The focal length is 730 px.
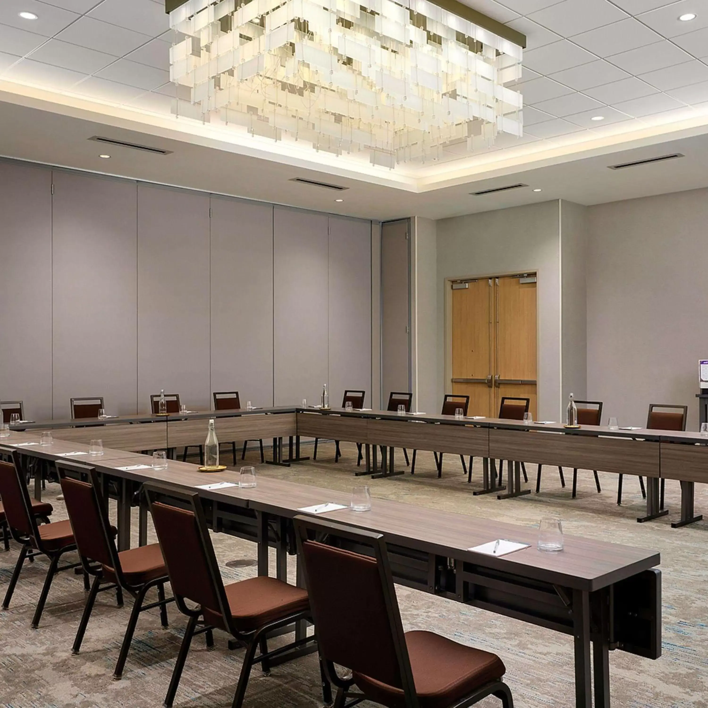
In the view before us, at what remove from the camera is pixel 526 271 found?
10336 millimetres

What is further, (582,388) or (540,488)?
(582,388)

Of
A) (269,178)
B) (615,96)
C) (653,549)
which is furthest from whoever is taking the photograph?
(269,178)

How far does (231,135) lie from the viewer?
7.86 meters

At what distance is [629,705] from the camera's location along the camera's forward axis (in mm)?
2715

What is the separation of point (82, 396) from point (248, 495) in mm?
5902

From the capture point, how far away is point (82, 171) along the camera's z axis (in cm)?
848

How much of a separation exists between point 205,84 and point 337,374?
6.65 meters

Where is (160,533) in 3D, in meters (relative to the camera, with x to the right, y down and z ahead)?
(-0.70, 0.65, 2.63)

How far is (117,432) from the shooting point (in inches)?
273

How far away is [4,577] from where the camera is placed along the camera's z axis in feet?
14.4

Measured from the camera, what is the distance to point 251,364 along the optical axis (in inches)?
400

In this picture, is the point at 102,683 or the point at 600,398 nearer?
the point at 102,683

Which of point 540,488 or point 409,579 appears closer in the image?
point 409,579

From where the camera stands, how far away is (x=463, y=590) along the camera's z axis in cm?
239

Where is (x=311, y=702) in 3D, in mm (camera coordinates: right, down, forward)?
(-160, 1315, 2760)

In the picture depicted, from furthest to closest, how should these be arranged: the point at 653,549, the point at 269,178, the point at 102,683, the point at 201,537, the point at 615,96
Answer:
the point at 269,178
the point at 615,96
the point at 653,549
the point at 102,683
the point at 201,537

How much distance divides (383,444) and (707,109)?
15.3ft

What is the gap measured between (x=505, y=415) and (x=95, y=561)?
535 cm

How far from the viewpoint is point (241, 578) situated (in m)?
4.28

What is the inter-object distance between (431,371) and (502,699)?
9508mm

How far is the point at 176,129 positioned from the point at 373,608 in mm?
6378

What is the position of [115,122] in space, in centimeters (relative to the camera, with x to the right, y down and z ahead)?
(-223, -217, 684)
